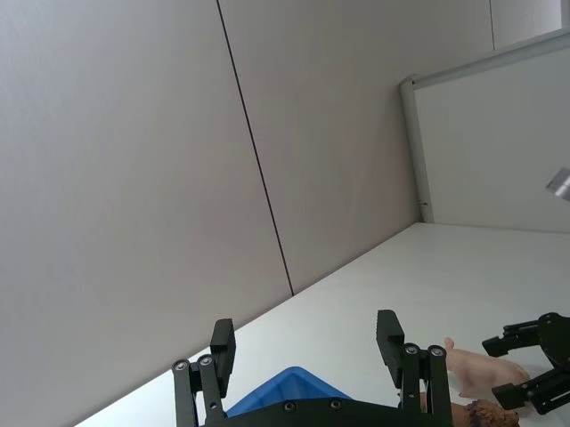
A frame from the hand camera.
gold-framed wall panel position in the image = not in frame
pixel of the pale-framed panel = 499,151
